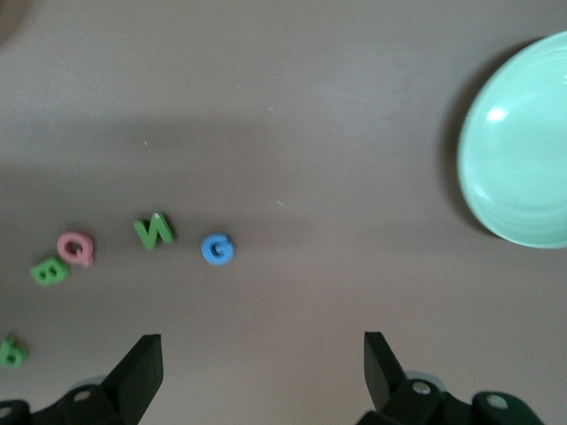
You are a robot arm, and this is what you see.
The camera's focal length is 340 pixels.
What vertical correction in the tool frame aligns the tool tip with the green plate @ (512, 143)?
Answer: Up 108 millimetres
How far forward, along the gripper's axis, is the green plate @ (512, 143) from the tips of the jaws?
Answer: 177 millimetres
Do we move right or left to line up with the green plate @ (512, 143)?
Answer: Right
